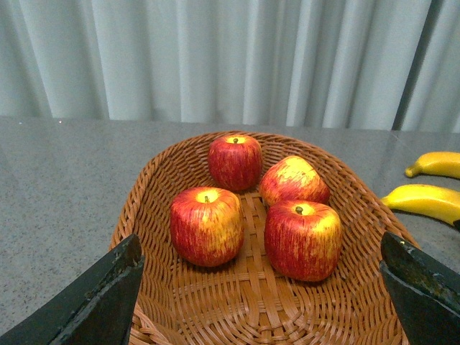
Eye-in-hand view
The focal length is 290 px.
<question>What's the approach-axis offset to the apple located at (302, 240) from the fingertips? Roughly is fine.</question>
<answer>around 92 mm</answer>
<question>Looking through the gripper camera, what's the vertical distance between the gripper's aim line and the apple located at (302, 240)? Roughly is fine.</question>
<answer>90 mm down</answer>
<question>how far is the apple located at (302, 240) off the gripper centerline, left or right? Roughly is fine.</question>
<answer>48 mm right</answer>
